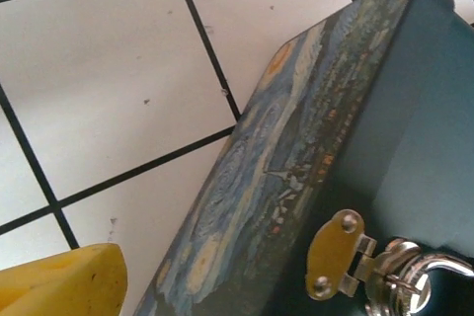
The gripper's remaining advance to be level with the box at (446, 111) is 3 cm.
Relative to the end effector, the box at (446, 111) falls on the right.
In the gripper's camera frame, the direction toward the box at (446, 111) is up.
